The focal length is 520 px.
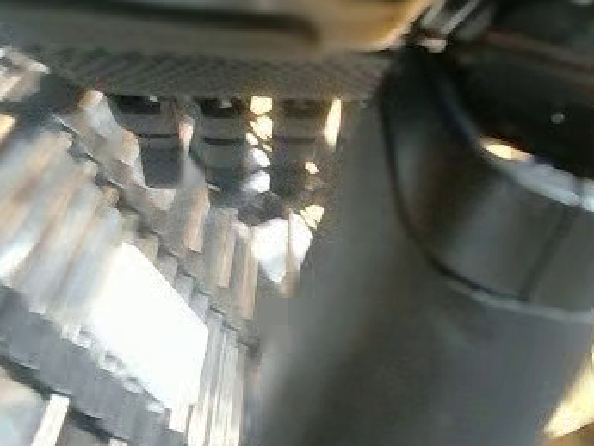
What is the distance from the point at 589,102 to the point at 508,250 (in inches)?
0.69

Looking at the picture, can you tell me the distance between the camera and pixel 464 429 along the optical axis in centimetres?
6.2

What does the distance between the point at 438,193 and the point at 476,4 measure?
0.73 inches

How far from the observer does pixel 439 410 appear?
6.1cm

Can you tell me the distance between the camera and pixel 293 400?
6.9 cm

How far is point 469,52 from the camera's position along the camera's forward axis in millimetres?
53

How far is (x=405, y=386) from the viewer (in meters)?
0.060

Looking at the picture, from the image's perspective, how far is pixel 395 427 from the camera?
0.063 m

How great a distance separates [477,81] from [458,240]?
0.054 feet

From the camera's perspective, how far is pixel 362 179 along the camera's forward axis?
0.191 ft

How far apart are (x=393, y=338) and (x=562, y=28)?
35 millimetres

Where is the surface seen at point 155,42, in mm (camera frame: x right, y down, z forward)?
(-16, -21, 60)

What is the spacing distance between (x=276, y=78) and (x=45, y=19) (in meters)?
0.028

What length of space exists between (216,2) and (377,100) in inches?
0.78

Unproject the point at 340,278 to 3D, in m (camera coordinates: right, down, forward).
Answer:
(0.005, 0.007, 0.061)

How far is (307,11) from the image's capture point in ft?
0.172

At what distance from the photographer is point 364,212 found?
2.27 inches

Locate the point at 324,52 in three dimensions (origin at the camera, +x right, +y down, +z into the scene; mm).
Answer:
(3, -20, 61)
